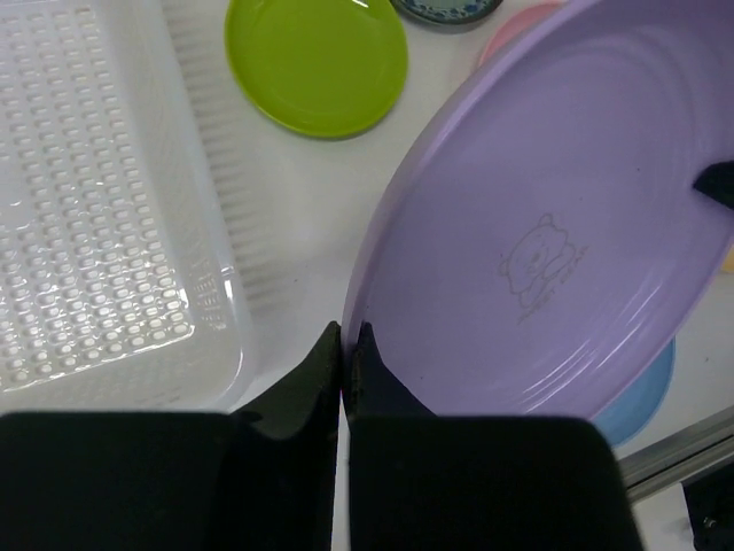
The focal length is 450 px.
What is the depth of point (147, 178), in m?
0.339
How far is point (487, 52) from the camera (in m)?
0.419
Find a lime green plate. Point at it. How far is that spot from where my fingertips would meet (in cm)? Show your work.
Where the fingertips would meet: pixel (348, 330), depth ≈ 14.9 cm
Lime green plate: pixel (322, 63), depth ≈ 37.8 cm
Ahead = object depth − fingertip depth = 37.8 − 14.9 = 22.9 cm
Right of the fingertips ≈ -3.1 cm
Down from the fingertips ≈ -19.8 cm
Distance = √(ahead² + right² + down²) = √(22.9² + (-3.1)² + (-19.8)²) = 30.4 cm
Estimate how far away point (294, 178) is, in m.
0.371
